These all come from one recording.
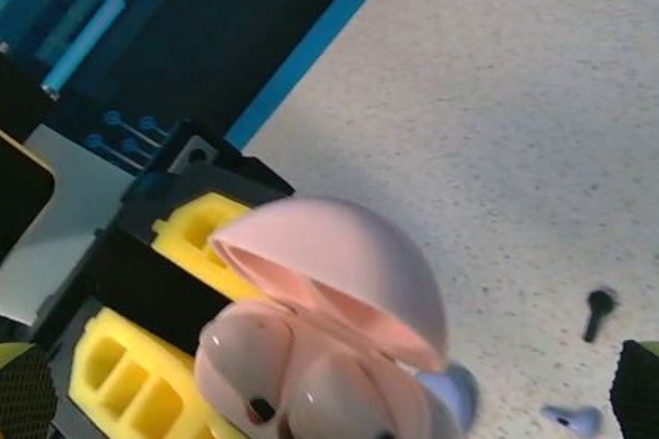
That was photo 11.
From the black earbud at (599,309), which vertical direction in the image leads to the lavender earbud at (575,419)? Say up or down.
Down.
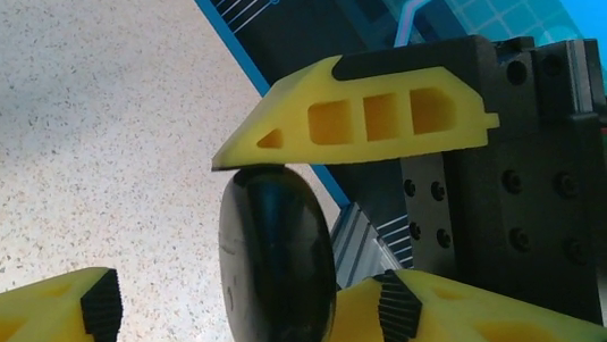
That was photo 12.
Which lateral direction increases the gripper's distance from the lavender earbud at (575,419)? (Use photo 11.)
Left.
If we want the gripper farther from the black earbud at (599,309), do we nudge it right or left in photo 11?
Left.
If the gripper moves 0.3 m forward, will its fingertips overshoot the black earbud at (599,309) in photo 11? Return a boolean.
True
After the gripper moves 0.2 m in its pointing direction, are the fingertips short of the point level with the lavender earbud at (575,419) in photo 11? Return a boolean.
False
